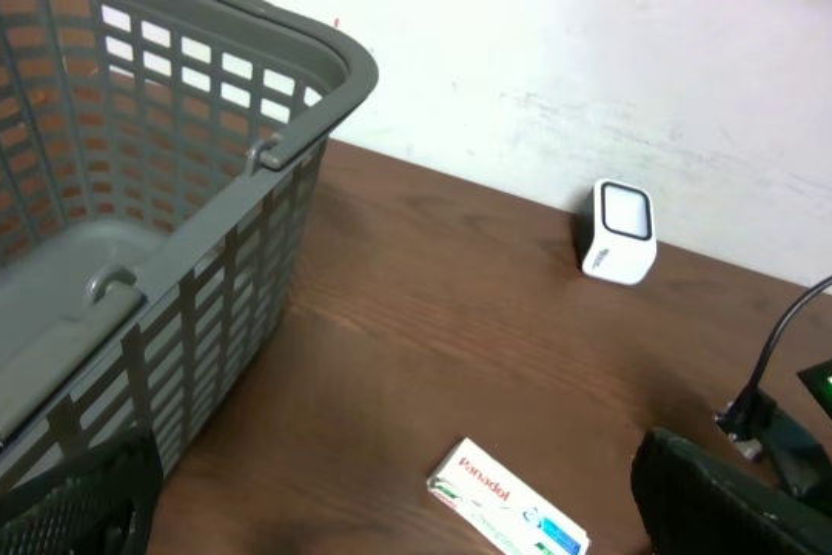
Input: Work out whether, in its camera frame, the gripper shifts up or down to point straight at the small white cardboard box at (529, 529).
(1) up (2) down
Output: 2
Input: Right or left: which way to slide the gripper toward the small white cardboard box?
(1) right (2) left
Output: 1
Input: What's the remaining forward stroke to the small white cardboard box?
(1) 12.2cm (2) 19.3cm
Output: 2
